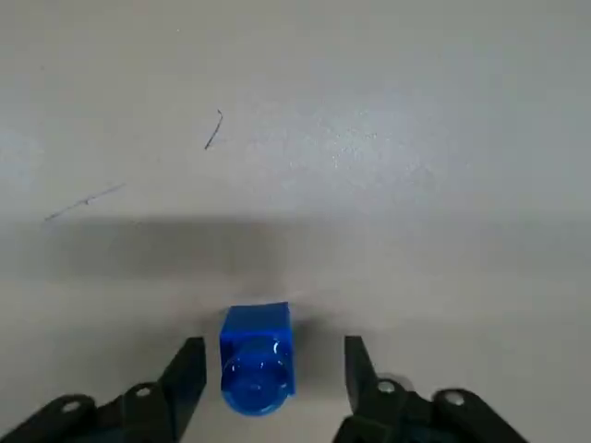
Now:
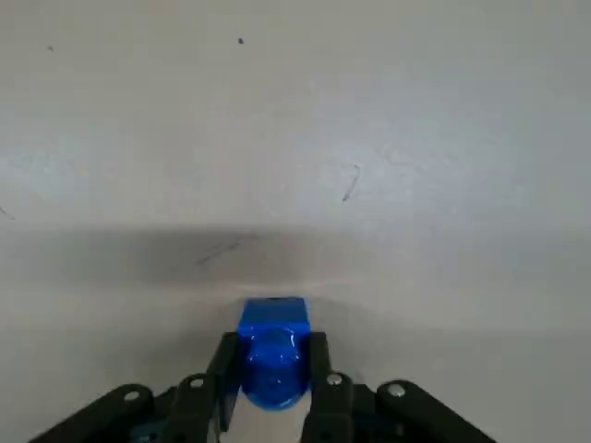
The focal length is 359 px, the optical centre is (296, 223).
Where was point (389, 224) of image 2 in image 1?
[254, 171]
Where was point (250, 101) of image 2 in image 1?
[95, 34]
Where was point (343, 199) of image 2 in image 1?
[204, 145]
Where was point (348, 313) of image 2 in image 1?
[213, 268]
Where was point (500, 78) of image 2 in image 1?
[370, 12]
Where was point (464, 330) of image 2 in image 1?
[339, 284]
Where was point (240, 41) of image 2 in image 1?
out of view
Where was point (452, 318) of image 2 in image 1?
[326, 271]
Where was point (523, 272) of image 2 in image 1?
[399, 221]
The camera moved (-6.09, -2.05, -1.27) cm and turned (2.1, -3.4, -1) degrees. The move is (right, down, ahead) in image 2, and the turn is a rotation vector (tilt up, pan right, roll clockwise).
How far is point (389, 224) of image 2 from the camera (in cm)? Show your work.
Same point in image 1: (254, 171)
Lens distortion: small
Corrected for the turn = (254, 171) rotated by (-2.1, 3.4, 1) degrees = (276, 184)
Disparity in x = 276 - 389 = -113 px
Pixels from centre = 276 - 296 = -20 px
Depth = (focal length * move right - pixels from centre * move ahead) / disparity = (359 * (-6.09) - (-20) * (-1.27)) / (-113) = (-2186.31 - 25.4) / (-113) = -2211.71 / (-113) = 19.6 cm
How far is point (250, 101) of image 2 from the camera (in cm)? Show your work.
Same point in image 1: (95, 34)
Lens distortion: small
Corrected for the turn = (95, 34) rotated by (-2.1, 3.4, 1) degrees = (128, 53)
Disparity in x = 128 - 250 = -122 px
Pixels from centre = 128 - 296 = -168 px
Depth = (focal length * move right - pixels from centre * move ahead) / disparity = (359 * (-6.09) - (-168) * (-1.27)) / (-122) = (-2186.31 - 213.36) / (-122) = -2399.67 / (-122) = 19.7 cm
